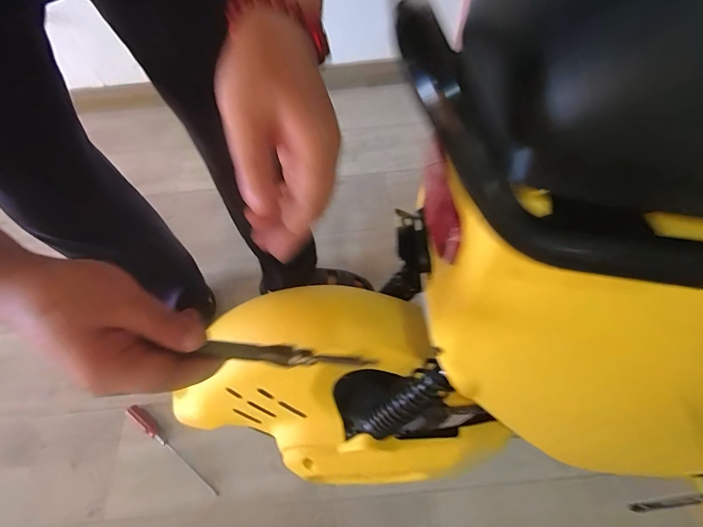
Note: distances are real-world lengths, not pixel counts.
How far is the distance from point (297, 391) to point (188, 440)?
0.419m

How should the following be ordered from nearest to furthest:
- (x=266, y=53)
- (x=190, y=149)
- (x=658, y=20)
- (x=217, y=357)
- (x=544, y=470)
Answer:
1. (x=266, y=53)
2. (x=217, y=357)
3. (x=658, y=20)
4. (x=544, y=470)
5. (x=190, y=149)

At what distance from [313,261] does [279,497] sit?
1.477ft

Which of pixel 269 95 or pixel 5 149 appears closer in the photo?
pixel 269 95

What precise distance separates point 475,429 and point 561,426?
12.8 centimetres

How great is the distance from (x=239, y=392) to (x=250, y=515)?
0.352 m

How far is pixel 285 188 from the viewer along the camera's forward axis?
219 millimetres

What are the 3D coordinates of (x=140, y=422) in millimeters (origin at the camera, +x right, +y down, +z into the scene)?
(-419, 314, 747)

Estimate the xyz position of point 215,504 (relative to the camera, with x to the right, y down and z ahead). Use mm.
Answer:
(-249, 439, 688)

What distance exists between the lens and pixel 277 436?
510 millimetres

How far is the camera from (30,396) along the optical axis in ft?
2.828

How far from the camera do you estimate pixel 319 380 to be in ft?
1.506

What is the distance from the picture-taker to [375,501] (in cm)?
69.5

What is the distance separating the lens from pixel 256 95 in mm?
207

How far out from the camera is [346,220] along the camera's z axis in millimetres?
1002

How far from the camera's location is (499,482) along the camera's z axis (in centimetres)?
67.7

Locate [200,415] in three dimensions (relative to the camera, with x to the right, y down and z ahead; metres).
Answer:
(-0.209, 0.210, 0.522)

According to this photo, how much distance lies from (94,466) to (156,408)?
15.1 cm

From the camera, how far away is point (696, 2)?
0.253 m

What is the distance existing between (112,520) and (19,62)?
74.5 centimetres

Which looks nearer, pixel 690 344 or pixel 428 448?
pixel 690 344

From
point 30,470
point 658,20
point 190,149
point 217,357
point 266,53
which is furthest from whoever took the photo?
point 190,149
